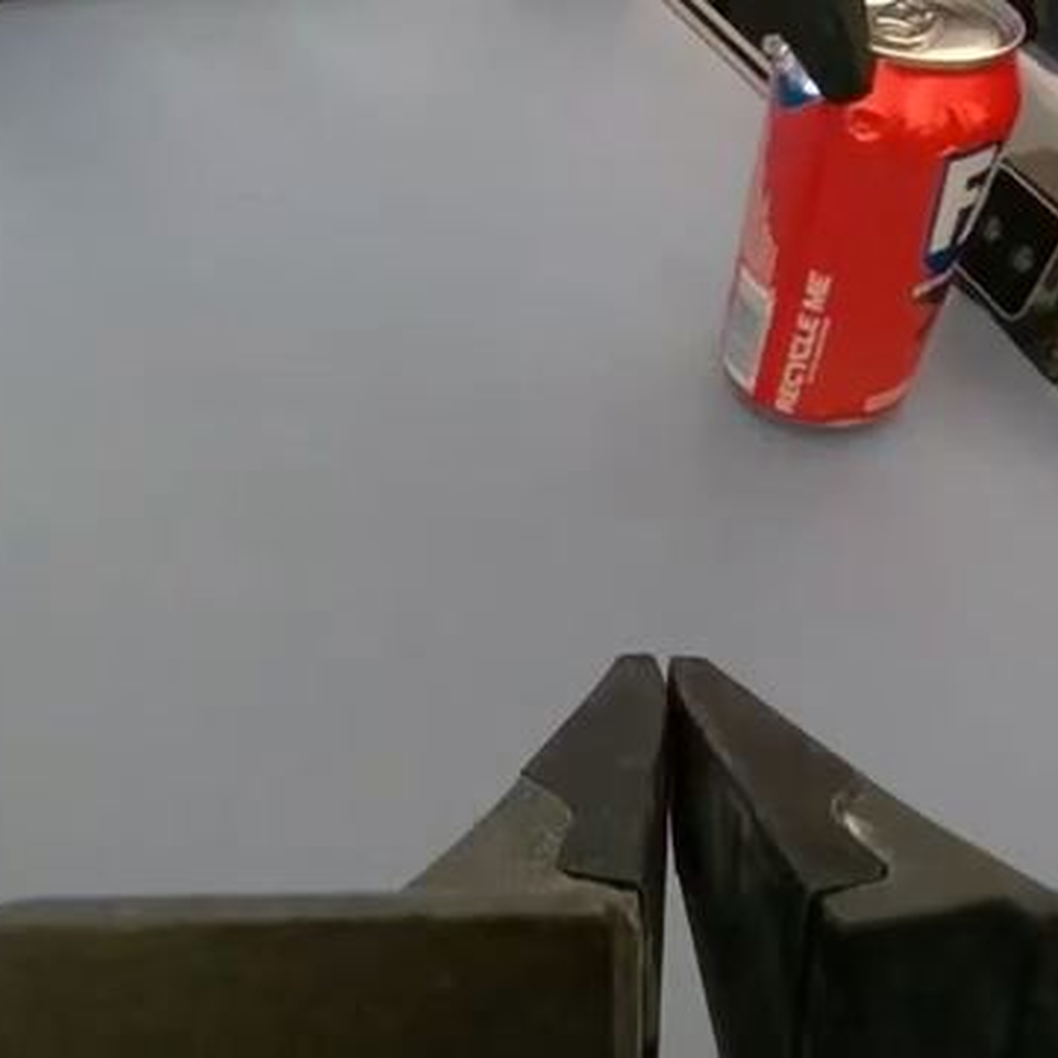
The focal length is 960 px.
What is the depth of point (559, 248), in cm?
38.4
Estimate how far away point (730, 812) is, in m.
0.076
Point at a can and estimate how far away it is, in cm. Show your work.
Location: (877, 163)
Edge pixels: (751, 189), (972, 223)
Size in pixels = √((972 - 751)² + (223 - 189)²) = 224 px
True size ≈ 6.2 cm
Distance = focal length · true size / size in pixels = 960 · 6.2 / 224 = 26.6 cm
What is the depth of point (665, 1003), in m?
0.207
